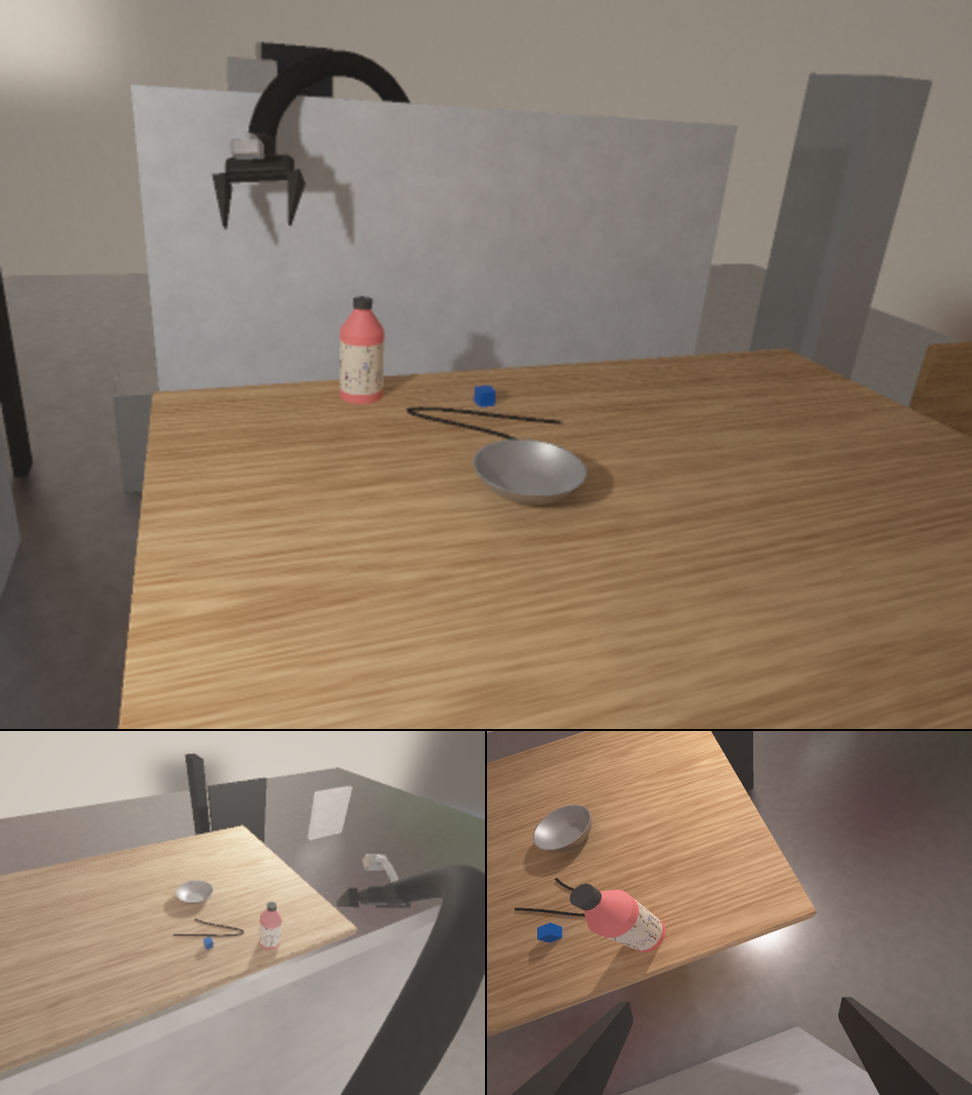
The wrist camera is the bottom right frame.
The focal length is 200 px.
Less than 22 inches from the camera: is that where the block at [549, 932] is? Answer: Yes
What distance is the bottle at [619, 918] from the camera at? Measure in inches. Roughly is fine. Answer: About 10 inches
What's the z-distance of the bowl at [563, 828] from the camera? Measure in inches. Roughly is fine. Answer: About 21 inches
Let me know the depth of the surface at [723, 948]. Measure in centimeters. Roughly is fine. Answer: About 37 centimeters
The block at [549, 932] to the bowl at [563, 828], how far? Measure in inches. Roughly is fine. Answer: About 12 inches
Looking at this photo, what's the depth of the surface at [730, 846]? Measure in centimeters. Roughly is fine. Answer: About 44 centimeters
